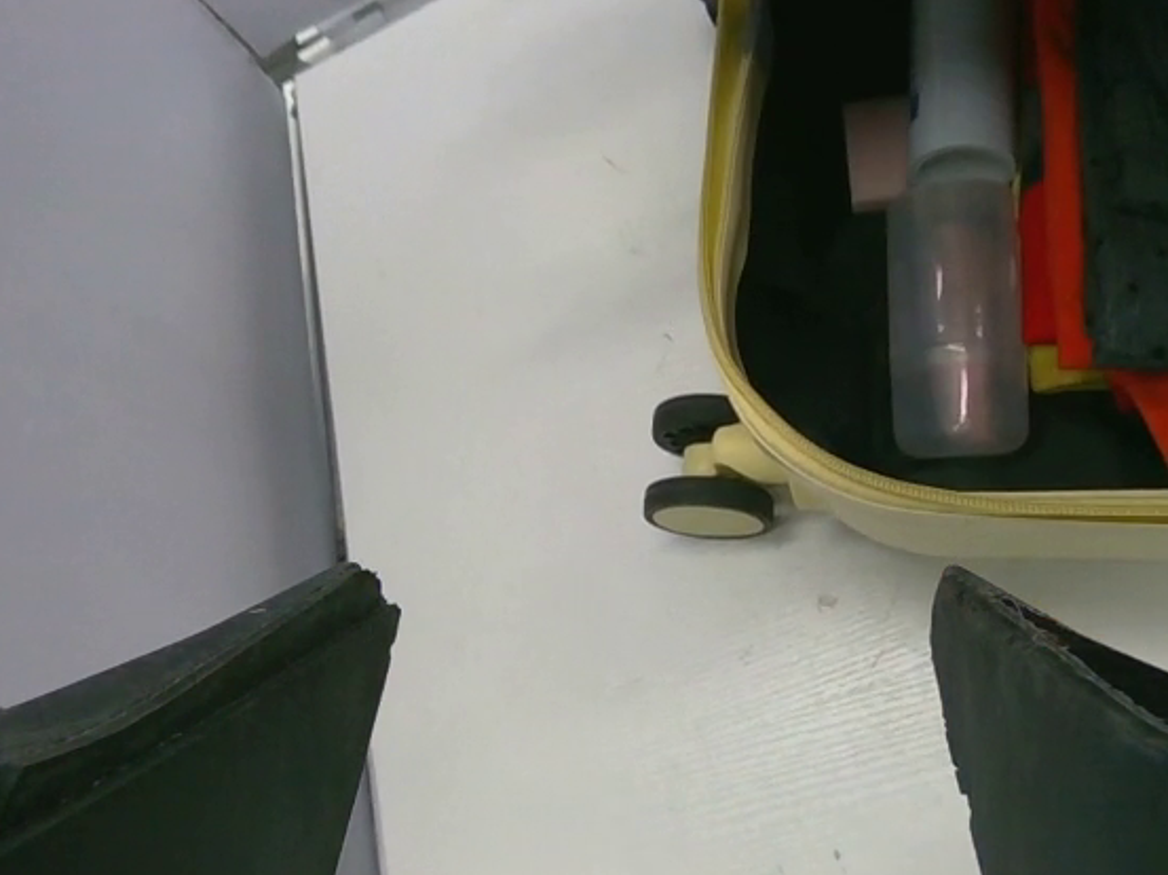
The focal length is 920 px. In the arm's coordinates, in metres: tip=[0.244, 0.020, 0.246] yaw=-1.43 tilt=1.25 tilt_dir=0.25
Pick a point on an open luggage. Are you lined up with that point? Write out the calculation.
Open luggage: at (1141, 514)
Going straight down, the gripper lands at: (858, 716)
Error right in the picture ≈ 0.095 m
Error up in the picture ≈ 0.040 m
Picture right, in the arm's axes = (cos(yaw), sin(yaw)) = (cos(-1.43), sin(-1.43)) = (0.140, -0.990)
Picture up, in the arm's axes = (-sin(yaw), cos(yaw)) = (0.990, 0.140)
Move = error right · picture right + error up · picture up = 0.095 · (0.140, -0.990) + 0.040 · (0.990, 0.140) = (0.053, -0.088) m
Target = tip + move = (0.244, 0.020) + (0.053, -0.088) = (0.297, -0.068) m
Distance to move = √(0.053² + (-0.088)²) = 0.103 m
Lined up (within 0.02 m)? 0.103 ≥ 0.02, so no
